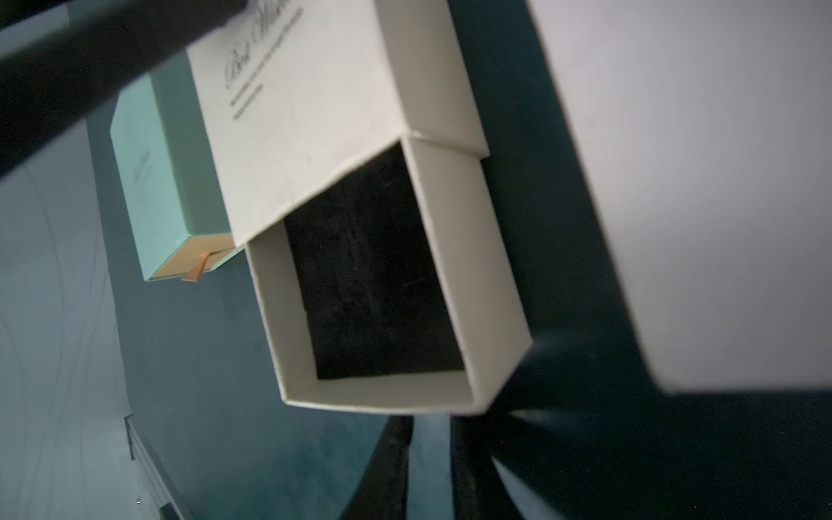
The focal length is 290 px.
Along the approach vector, what's the offset from the TCP to the larger white box located at <327, 82>?

approx. 1.4 cm

is it lined up with the larger white box located at <327, 82> within 5 cm or not

no

